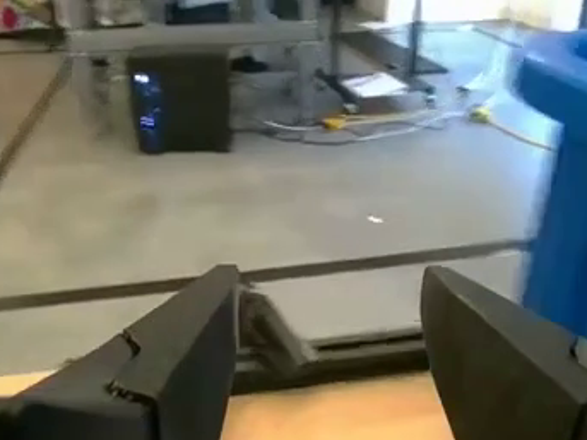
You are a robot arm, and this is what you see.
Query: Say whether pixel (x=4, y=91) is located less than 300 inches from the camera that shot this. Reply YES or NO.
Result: YES.
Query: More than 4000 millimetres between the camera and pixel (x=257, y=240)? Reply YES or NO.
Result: NO.
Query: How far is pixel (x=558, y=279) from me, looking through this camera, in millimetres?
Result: Around 203 millimetres.
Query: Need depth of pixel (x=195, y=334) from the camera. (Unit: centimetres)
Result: Around 7.4 centimetres.
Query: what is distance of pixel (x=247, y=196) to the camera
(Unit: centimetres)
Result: Around 230.1 centimetres.
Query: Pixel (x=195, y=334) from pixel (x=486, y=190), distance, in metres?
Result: Around 2.440 metres.
